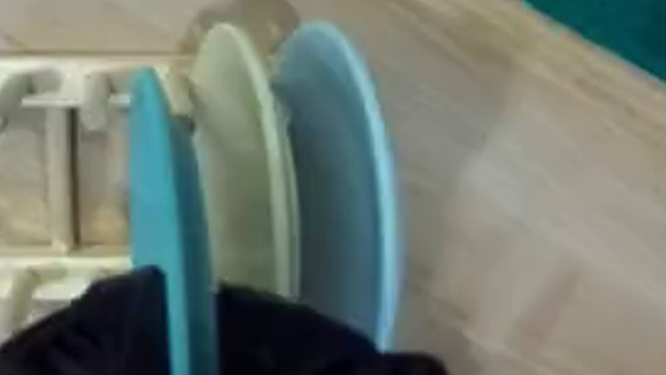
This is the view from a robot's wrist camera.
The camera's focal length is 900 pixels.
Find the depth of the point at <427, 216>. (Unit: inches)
13.1 inches.
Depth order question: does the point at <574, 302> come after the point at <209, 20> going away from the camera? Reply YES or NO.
YES.
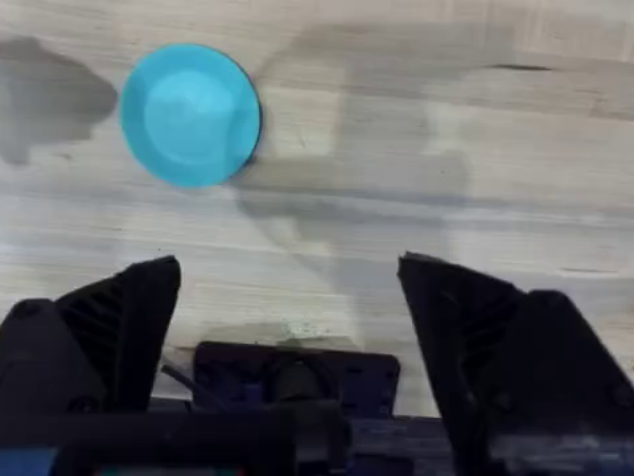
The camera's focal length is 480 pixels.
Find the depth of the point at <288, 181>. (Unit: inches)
16.5 inches.
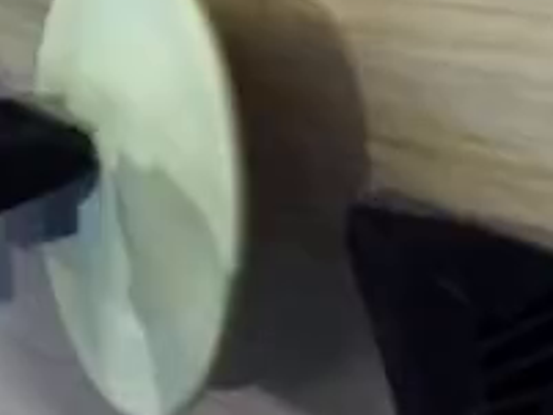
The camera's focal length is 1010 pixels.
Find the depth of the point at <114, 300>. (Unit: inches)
9.7 inches.
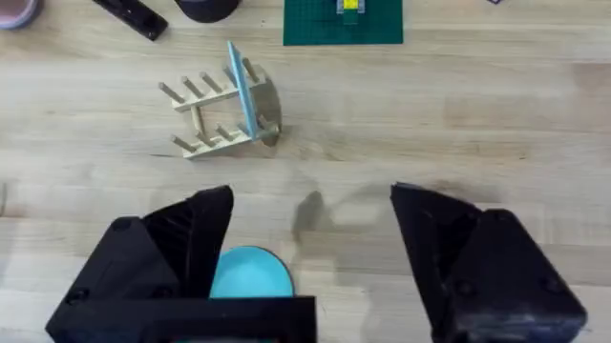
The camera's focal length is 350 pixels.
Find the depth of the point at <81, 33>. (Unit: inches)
19.6 inches.
